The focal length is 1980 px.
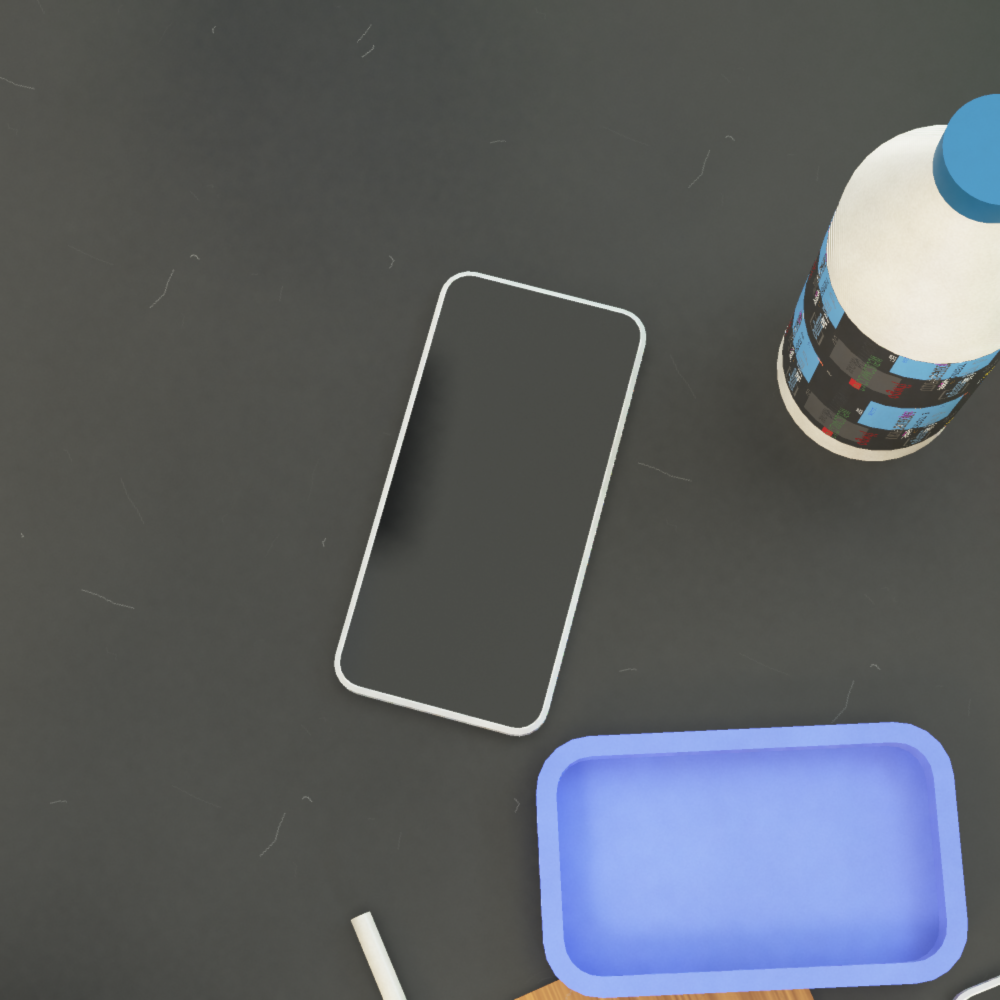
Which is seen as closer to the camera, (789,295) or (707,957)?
(707,957)

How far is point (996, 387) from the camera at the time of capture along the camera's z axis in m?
0.689

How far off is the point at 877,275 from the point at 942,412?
0.099 meters

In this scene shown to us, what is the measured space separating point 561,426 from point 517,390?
0.020m

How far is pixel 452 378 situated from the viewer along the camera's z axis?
684 mm

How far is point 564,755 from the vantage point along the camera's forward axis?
64.5cm

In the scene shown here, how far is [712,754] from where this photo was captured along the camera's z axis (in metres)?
0.657

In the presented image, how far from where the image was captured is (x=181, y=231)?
2.315 ft

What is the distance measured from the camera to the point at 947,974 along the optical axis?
64.6cm

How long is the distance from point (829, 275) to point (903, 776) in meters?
0.180

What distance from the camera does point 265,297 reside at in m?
0.700

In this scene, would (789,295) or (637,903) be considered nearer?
(637,903)

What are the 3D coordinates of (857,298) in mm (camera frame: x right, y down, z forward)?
(101, -57, 556)

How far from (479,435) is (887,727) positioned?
0.552 ft

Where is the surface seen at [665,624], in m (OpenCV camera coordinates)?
(0.056, 0.042, 0.672)

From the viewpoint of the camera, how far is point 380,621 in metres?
0.665
